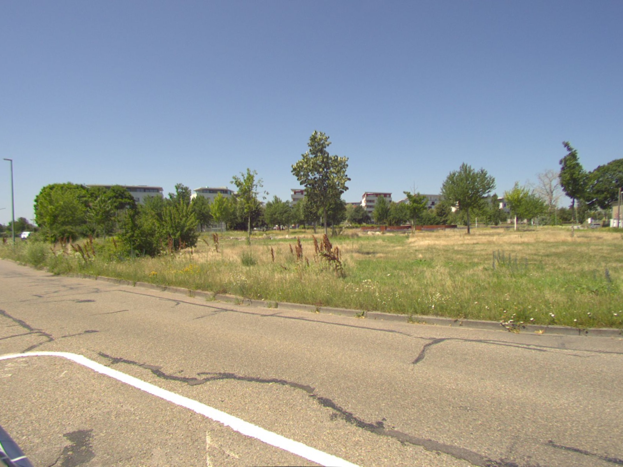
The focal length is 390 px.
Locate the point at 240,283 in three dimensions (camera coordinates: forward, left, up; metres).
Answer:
(9.10, 1.67, -1.16)

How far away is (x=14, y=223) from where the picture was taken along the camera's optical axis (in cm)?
3358

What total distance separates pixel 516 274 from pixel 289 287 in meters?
5.87

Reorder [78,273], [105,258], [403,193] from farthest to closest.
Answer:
1. [403,193]
2. [105,258]
3. [78,273]

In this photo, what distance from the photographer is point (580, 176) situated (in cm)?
2704

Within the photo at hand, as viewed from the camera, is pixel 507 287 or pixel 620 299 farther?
pixel 507 287

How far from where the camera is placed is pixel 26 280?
14.2m

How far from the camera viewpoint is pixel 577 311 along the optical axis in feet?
20.1

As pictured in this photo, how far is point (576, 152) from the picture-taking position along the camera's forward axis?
27.4 m

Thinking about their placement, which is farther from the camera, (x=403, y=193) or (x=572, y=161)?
(x=403, y=193)

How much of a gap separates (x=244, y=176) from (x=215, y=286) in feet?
68.0

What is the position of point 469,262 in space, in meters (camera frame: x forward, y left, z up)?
(13.94, -5.54, -0.99)

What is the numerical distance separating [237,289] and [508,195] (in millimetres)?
54108

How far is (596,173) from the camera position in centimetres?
2761

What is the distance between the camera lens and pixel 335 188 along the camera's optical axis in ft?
58.7

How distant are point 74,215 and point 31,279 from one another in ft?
221

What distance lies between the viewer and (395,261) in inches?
592

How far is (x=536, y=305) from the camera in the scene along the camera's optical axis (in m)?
6.40

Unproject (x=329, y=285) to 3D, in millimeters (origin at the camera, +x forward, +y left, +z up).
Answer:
(9086, -402, -1189)

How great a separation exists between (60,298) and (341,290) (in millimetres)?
7086

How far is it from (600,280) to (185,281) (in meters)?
10.1

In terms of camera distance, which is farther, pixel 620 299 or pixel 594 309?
pixel 620 299

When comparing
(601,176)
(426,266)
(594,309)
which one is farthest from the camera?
(601,176)
